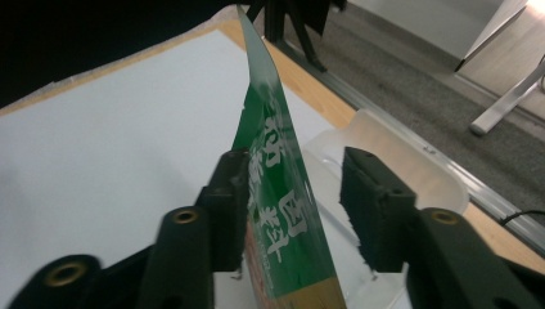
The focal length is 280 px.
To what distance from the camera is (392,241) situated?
2.93 inches

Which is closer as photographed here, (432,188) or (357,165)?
(357,165)

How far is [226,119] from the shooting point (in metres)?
0.385

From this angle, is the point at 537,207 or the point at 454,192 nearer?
the point at 454,192

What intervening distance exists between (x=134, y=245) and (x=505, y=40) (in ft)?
6.866

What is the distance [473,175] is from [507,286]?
1286mm

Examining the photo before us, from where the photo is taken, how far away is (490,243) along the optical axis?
312 mm

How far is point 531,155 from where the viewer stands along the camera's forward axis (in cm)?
115.8

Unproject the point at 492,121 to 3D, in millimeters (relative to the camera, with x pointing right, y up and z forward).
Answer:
(959, 141, 1203)

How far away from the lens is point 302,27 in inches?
53.70

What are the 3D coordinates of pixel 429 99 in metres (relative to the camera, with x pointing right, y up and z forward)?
(0.749, 0.258, 1.317)

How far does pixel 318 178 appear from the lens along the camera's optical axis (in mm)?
332

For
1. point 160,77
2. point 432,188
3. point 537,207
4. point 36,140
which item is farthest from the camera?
point 537,207

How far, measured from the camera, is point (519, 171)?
3.643 ft

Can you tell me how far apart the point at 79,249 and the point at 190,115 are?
0.662ft

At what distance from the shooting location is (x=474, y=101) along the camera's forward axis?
4.328 feet

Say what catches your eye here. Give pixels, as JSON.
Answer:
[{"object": "pouch", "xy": [276, 213]}]

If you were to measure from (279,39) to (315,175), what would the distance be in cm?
136.9
